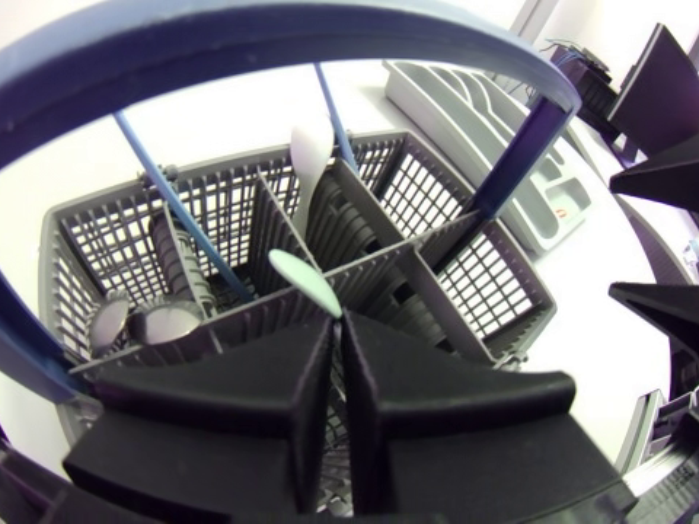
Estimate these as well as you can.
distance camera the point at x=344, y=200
~7.3in
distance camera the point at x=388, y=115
~17.3in
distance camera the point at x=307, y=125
~6.2in
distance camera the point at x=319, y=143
~6.3in
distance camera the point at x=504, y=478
~1.2in
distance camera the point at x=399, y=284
~6.9in
